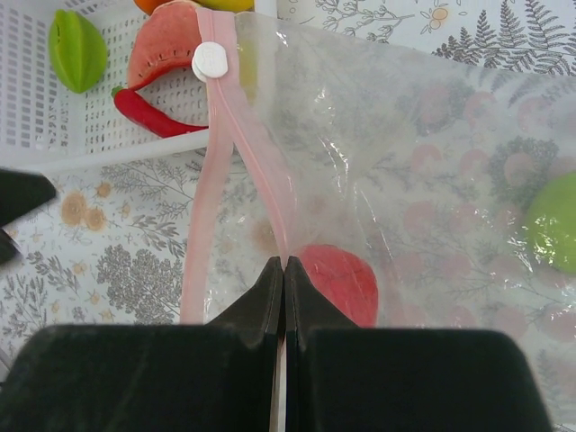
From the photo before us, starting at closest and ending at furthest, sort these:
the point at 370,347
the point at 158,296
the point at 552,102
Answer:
the point at 370,347, the point at 552,102, the point at 158,296

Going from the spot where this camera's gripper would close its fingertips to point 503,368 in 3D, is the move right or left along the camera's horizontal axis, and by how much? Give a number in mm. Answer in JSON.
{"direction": "right", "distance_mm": 21}

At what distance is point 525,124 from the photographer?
11.51 inches

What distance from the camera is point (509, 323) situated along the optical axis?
0.286 m

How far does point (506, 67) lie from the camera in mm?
300

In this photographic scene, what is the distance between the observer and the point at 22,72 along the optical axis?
0.410 m

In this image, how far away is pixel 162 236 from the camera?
40.6 cm

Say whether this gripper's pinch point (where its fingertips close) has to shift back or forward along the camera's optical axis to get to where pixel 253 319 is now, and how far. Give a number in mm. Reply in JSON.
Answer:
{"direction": "back", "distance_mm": 67}

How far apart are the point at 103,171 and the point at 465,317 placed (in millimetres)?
436

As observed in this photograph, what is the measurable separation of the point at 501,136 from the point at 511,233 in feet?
0.271

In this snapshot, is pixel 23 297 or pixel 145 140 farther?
pixel 23 297

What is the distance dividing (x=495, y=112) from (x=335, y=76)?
5.87 inches

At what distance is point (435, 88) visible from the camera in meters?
0.318

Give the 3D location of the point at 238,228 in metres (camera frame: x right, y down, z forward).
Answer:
(-0.052, 0.009, 0.374)

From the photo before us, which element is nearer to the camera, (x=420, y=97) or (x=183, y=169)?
(x=420, y=97)

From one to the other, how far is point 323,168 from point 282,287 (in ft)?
0.829

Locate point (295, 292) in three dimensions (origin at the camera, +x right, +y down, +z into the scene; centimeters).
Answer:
(0.2, 2.1, 10.2)

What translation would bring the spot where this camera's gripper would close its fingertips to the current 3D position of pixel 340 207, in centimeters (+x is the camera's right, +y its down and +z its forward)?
(5.1, -3.1, 19.0)

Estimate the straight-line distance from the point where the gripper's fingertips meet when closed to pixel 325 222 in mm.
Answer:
198

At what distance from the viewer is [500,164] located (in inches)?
11.67

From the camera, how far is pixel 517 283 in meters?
0.286

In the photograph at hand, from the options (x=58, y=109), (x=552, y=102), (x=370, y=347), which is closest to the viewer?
(x=370, y=347)

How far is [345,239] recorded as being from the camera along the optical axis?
336 mm

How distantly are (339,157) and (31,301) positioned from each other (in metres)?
0.450

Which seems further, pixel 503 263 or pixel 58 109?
pixel 58 109

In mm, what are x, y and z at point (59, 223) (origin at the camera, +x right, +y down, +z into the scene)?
(-302, 5, 463)

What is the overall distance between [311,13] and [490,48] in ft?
0.576
